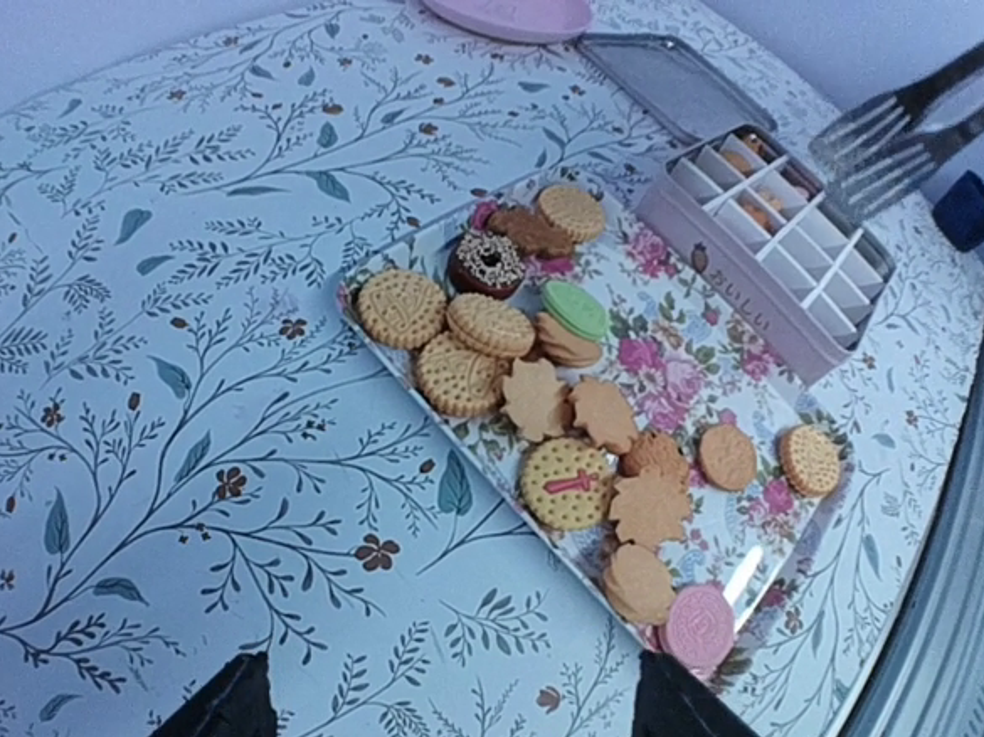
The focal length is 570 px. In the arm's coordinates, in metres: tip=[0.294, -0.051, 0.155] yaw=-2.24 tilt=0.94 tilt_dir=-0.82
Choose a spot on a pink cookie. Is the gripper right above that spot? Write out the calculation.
Pink cookie: at (698, 631)
Going straight down, the gripper lands at: (386, 676)
Offset right in the picture ≈ 0.152 m
Offset up in the picture ≈ 0.014 m
Picture right, in the arm's axes = (cos(yaw), sin(yaw)) = (cos(-2.24), sin(-2.24)) = (-0.620, -0.784)
Picture up, in the arm's axes = (-sin(yaw), cos(yaw)) = (0.784, -0.620)
Move = offset right × picture right + offset up × picture up = 0.152 × (-0.620, -0.784) + 0.014 × (0.784, -0.620) = (-0.083, -0.128) m
Goal = tip + move = (0.294, -0.051) + (-0.083, -0.128) = (0.211, -0.179) m
Length of the move = √((-0.083)² + (-0.128)²) = 0.153 m
Lined up (within 0.02 m)? 0.153 ≥ 0.02, so no
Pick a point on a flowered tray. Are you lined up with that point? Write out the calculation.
Flowered tray: at (690, 369)
Going straight down, the gripper lands at: (386, 676)
Offset right in the picture ≈ 0.178 m
Offset up in the picture ≈ 0.171 m
Picture right, in the arm's axes = (cos(yaw), sin(yaw)) = (cos(-2.24), sin(-2.24)) = (-0.620, -0.784)
Picture up, in the arm's axes = (-sin(yaw), cos(yaw)) = (0.784, -0.620)
Move = offset right × picture right + offset up × picture up = 0.178 × (-0.620, -0.784) + 0.171 × (0.784, -0.620) = (0.024, -0.246) m
Goal = tip + move = (0.294, -0.051) + (0.024, -0.246) = (0.318, -0.297) m
Length of the move = √(0.024² + (-0.246)²) = 0.247 m
Lined up (within 0.02 m)? 0.247 ≥ 0.02, so no
